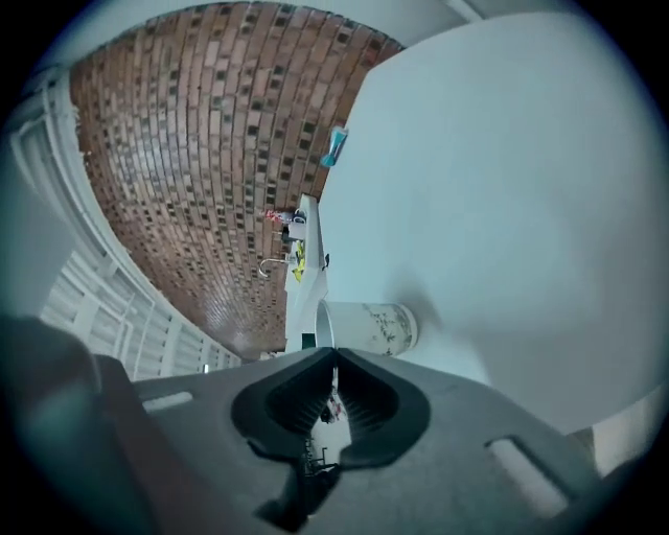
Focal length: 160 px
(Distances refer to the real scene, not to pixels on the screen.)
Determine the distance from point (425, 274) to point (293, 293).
130.4cm
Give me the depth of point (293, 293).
134.8cm
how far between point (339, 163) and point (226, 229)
85.1cm
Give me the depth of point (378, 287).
22.2cm
